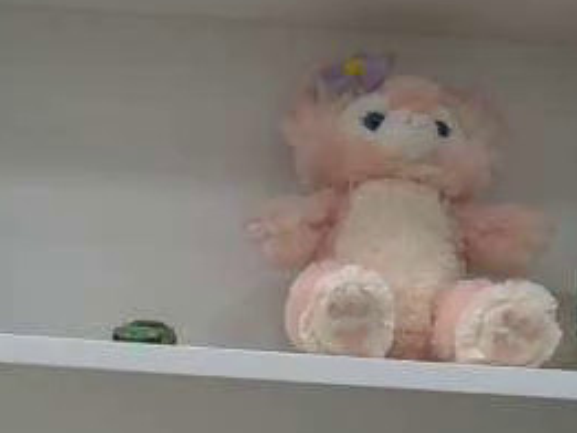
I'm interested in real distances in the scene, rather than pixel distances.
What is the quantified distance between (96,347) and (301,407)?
0.28m

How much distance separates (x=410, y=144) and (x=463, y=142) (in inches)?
2.27

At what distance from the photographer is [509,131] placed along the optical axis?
2.766ft

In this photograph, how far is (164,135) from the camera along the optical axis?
32.20 inches

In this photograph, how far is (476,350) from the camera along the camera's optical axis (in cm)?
59.1

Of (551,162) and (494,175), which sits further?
(551,162)

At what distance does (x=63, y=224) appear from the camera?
79.5 cm

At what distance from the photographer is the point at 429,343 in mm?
645

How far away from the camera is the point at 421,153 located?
703 millimetres

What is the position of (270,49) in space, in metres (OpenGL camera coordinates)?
(-0.017, 0.157, -0.841)

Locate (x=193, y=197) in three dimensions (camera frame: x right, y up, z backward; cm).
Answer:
(-8.9, 1.7, -80.9)

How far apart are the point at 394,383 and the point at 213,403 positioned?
10.45 inches

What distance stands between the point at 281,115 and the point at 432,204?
196 mm

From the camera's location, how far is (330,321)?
57.3 centimetres

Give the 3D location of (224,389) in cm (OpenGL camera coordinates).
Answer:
(-5.8, -15.8, -77.3)

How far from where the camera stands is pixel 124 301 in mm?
786

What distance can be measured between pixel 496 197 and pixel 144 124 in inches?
13.26

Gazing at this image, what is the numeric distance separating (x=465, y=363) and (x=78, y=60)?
1.531 ft

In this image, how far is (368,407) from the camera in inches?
30.73

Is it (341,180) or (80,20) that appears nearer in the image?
(341,180)

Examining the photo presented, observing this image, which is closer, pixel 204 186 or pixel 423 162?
pixel 423 162
